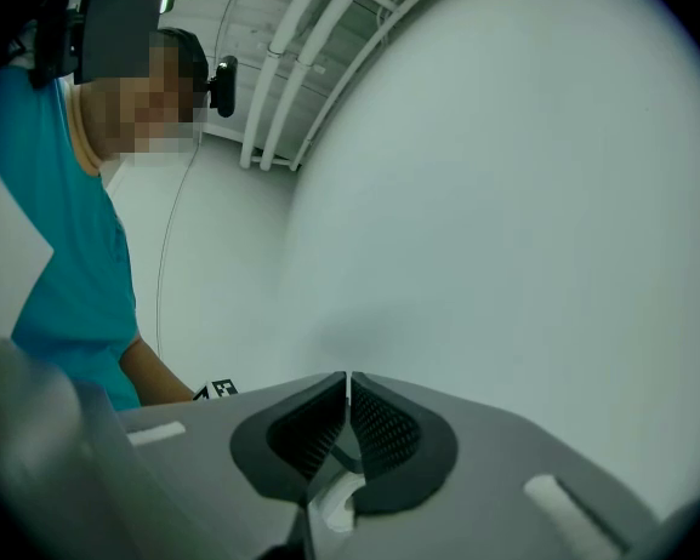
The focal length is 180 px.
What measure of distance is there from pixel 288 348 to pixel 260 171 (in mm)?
1479

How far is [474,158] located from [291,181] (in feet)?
5.504

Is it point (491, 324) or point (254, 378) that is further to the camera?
point (254, 378)

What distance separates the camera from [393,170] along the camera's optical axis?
1.166ft

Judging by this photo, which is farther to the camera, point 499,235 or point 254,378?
point 254,378

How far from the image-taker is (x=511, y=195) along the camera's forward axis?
15.5 cm

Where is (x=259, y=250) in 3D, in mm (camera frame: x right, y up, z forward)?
(-660, 218, 1257)

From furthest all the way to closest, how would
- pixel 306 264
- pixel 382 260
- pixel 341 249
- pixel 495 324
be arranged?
pixel 306 264 > pixel 341 249 > pixel 382 260 > pixel 495 324

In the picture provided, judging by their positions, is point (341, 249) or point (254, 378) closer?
point (341, 249)

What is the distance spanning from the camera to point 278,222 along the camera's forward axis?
4.545 feet

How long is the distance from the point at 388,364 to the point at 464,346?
12.5cm

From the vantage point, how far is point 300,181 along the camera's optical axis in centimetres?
134.2

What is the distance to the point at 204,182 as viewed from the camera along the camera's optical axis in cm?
111.4

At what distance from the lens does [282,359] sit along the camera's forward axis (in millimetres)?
828

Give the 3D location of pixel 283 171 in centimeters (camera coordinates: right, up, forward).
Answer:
(-61.4, 99.5, 150.4)

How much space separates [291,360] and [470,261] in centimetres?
71.8

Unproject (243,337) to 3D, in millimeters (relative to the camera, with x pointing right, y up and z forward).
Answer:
(-688, -366, 1062)

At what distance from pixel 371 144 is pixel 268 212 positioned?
3.773ft

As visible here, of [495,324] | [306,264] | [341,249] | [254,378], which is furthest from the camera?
[254,378]

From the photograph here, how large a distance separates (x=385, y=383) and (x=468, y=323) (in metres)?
0.146

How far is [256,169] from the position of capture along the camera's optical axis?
4.496ft

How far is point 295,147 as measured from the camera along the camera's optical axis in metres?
1.336

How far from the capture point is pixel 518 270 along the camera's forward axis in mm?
144
